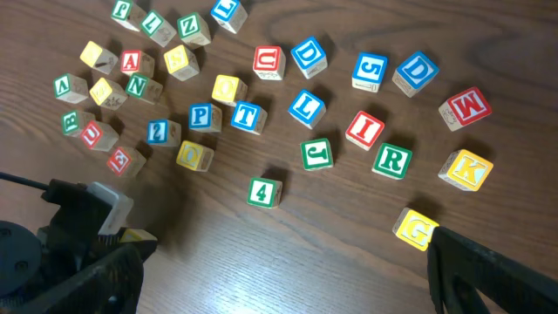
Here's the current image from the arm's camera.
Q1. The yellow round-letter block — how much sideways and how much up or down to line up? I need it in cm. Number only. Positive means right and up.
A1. -6.0, 0.3

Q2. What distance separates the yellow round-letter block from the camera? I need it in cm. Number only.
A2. 33.9

